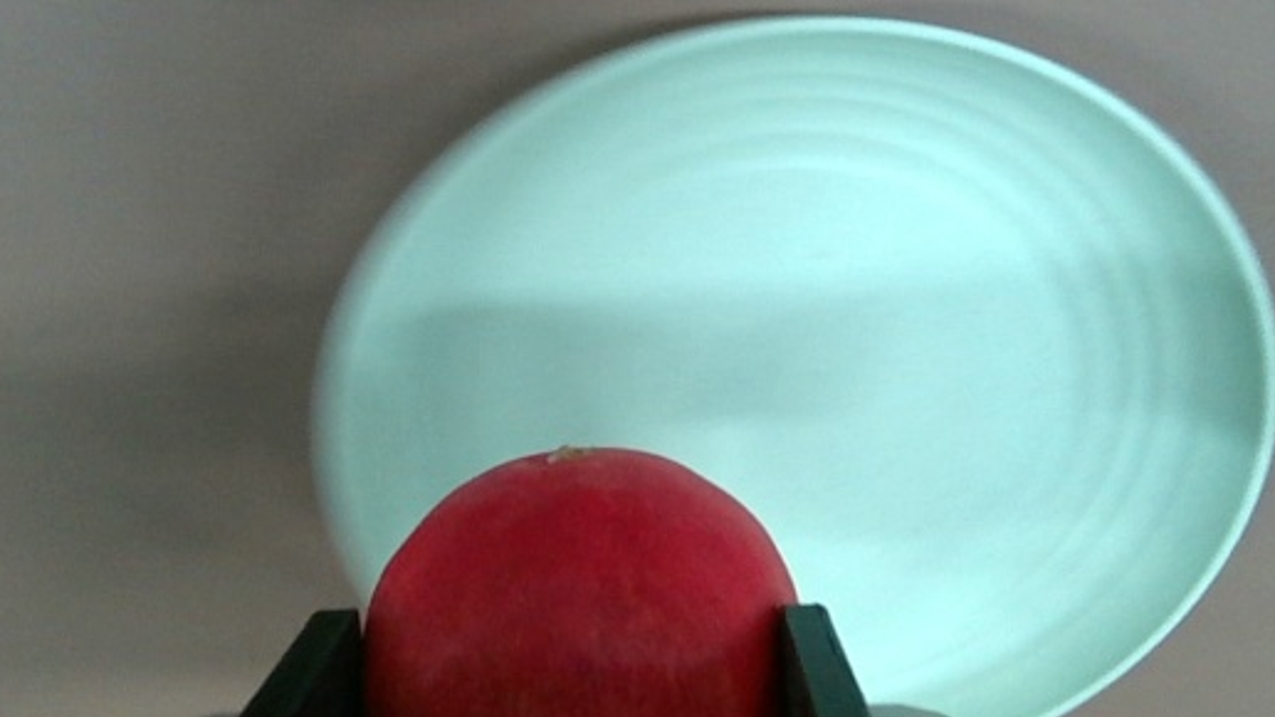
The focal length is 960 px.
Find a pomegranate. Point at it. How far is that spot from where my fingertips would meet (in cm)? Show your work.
Where the fingertips would meet: at (570, 648), depth ≈ 16.4 cm
Pomegranate: at (572, 656), depth ≈ 13.1 cm
Forward = object depth - fingertip depth = 13.1 - 16.4 = -3.3 cm
Right of the fingertips ≈ 0.2 cm
Down from the fingertips ≈ -1.1 cm
Straight-line distance = sqrt(forward^2 + right^2 + down^2) = sqrt((-3.3)^2 + 0.2^2 + (-1.1)^2) = 3.5 cm
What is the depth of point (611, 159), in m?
0.220
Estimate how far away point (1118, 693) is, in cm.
30.5
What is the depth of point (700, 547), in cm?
14.6
